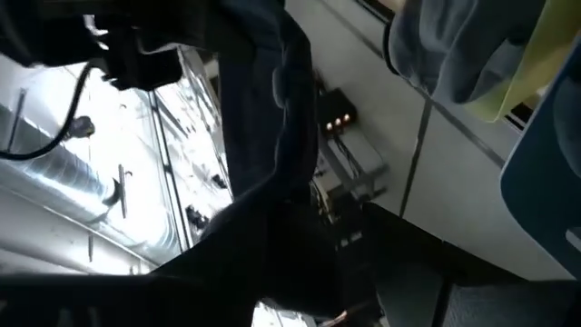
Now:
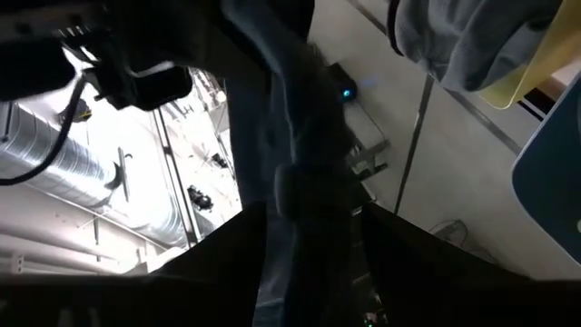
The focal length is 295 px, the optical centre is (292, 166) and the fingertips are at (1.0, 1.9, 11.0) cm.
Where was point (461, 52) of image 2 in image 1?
[449, 65]
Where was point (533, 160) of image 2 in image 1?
[520, 165]
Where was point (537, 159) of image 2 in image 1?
[523, 164]
